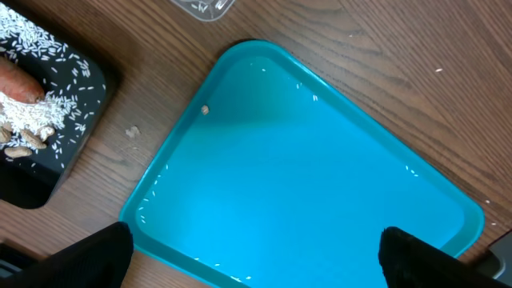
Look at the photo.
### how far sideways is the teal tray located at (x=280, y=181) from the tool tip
30 millimeters to the right

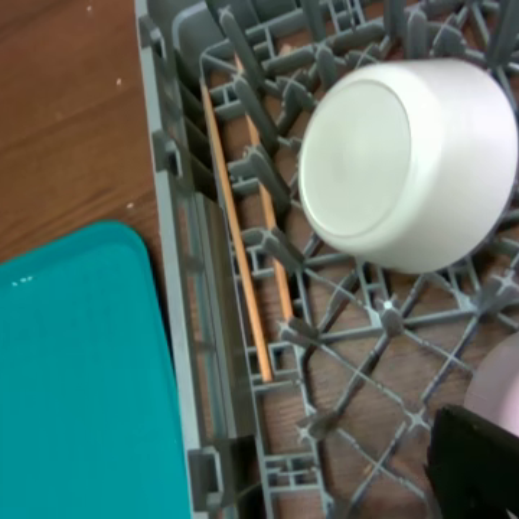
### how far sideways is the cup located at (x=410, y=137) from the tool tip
92 millimeters to the right

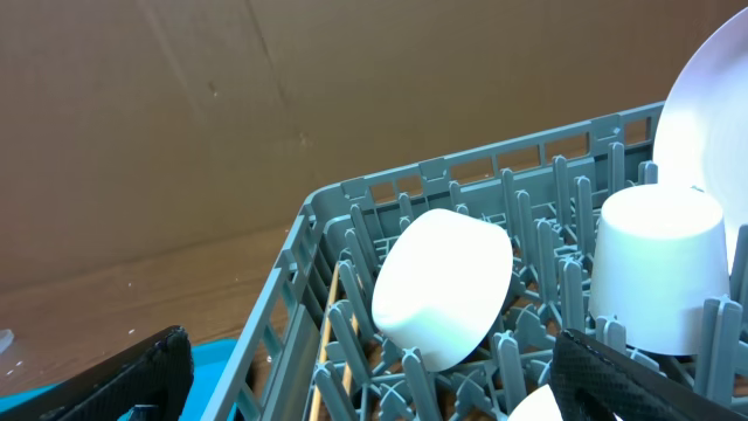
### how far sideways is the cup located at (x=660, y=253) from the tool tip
157 millimeters to the right

